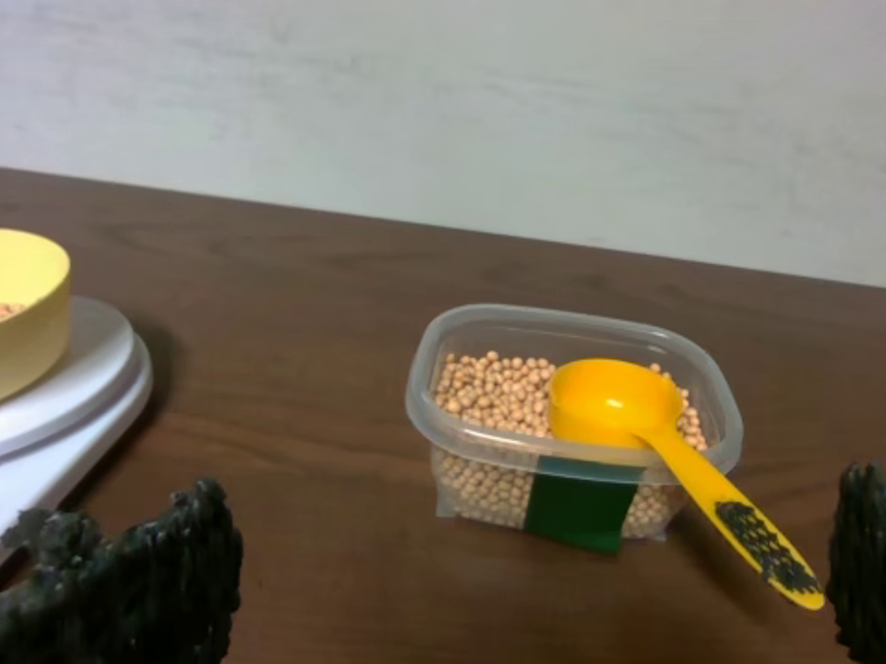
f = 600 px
How distant is the white scale @ 21,449 from the gripper fingertips?
A: 11.2 inches
B: 6.1 inches

A

how much distance between gripper fingers and the pale yellow-green bowl @ 0,266
A: 9.5 inches
B: 6.4 inches
C: 21.0 inches
D: 14.1 inches

D

In a straight line, how far is the yellow scoop @ 615,406 from the fingertips?
A: 19.0 inches
B: 12.1 inches
C: 7.7 inches
D: 29.7 inches

C

